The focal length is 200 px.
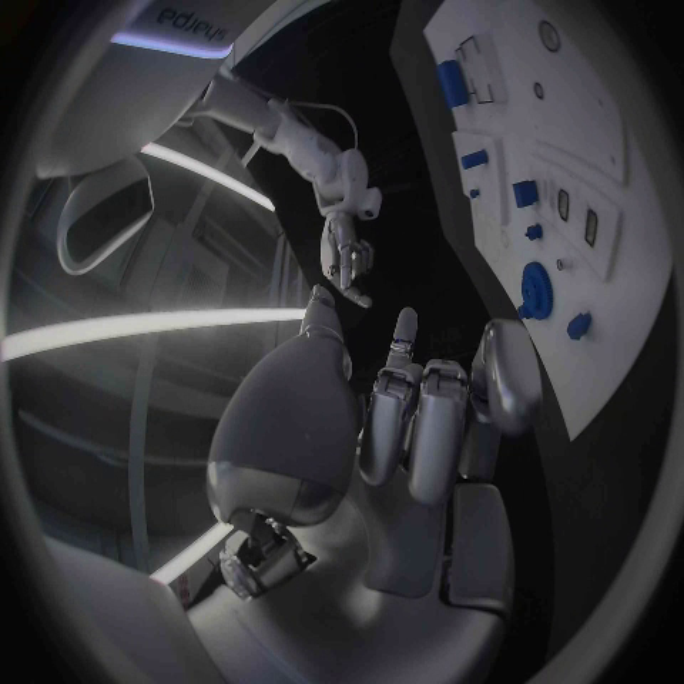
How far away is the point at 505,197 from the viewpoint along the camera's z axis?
0.530ft

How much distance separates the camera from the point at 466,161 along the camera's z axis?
17.4 cm
